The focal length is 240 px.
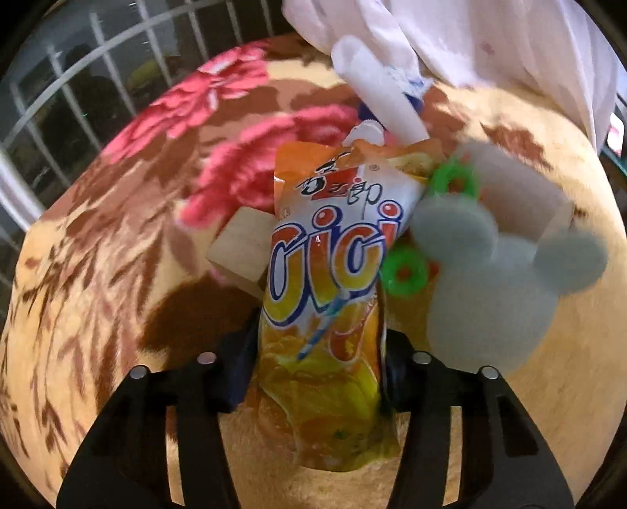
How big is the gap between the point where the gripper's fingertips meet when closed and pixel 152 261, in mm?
124

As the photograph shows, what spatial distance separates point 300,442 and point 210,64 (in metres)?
0.549

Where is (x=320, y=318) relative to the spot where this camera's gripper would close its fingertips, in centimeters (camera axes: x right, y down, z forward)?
(0.2, -1.4, -5.2)

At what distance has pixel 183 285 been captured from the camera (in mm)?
137

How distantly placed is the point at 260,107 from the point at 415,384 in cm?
30.9

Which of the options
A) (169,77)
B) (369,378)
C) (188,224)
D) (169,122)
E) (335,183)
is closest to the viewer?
(369,378)

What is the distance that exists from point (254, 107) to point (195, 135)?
3.17 inches

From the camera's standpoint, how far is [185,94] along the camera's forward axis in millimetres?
309

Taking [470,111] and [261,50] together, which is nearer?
[470,111]

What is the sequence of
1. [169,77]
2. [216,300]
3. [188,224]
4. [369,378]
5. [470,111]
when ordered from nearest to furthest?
[369,378], [216,300], [188,224], [470,111], [169,77]

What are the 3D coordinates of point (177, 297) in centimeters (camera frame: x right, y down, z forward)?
(-8.7, 2.7, 13.3)

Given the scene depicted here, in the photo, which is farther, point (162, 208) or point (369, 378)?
point (162, 208)

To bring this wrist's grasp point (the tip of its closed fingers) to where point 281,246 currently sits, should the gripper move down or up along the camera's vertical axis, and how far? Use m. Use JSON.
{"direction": "up", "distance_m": 0.038}

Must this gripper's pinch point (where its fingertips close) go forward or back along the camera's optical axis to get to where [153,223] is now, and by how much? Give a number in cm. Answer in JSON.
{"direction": "forward", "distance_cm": 3.9}

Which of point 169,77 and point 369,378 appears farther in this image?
point 169,77

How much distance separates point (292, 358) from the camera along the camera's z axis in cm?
7.8

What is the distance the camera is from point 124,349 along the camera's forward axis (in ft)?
0.376

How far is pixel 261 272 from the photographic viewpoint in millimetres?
102

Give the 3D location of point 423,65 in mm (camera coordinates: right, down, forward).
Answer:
(187, -328, 289)

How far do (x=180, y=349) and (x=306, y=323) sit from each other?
3.54 inches

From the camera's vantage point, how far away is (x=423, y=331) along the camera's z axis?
10.8 cm

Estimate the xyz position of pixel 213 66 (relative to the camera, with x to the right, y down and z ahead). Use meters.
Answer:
(-0.197, -0.364, 0.330)

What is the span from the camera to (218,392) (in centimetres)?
6.3

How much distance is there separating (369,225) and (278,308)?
1.76 inches

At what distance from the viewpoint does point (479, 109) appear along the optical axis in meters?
0.225

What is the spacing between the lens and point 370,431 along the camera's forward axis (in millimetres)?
64

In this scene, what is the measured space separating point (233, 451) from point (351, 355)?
0.283 ft
